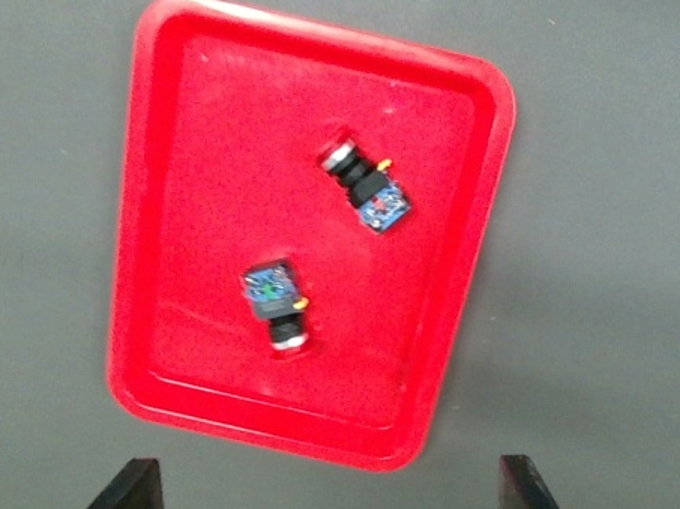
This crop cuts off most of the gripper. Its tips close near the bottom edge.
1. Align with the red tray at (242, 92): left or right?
left
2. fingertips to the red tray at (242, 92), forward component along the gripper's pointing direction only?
11.0 inches
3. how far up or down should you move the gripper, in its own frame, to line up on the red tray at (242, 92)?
up: 6.8 inches
